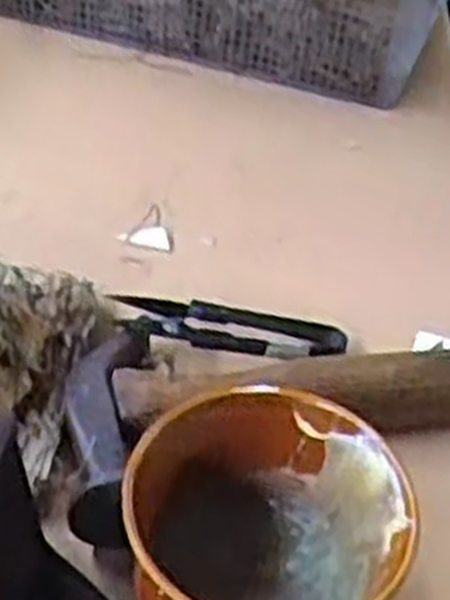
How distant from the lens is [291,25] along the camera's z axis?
0.57 metres

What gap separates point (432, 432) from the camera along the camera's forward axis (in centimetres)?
43.0

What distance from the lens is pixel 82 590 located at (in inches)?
14.54

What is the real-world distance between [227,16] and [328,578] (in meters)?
0.33

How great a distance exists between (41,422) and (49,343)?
37mm

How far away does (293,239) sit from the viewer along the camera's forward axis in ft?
1.71

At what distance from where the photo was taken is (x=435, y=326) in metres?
0.48

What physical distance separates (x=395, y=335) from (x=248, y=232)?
0.09m

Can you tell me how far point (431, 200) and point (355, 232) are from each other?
0.05 metres

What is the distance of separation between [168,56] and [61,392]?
0.854ft

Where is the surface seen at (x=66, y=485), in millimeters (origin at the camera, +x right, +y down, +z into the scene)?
(-57, 67, 395)

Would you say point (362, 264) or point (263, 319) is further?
point (362, 264)

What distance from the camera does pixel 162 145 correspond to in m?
0.55

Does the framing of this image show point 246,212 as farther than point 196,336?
Yes

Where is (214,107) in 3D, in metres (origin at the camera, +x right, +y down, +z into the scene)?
(-0.006, -0.104, 0.593)

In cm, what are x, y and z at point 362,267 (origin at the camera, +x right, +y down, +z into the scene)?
(6.3, -1.5, 50.6)

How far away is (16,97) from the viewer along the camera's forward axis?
580 mm

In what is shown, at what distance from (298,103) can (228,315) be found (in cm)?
18.8

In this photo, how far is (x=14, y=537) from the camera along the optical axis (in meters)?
0.37

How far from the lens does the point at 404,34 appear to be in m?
0.56
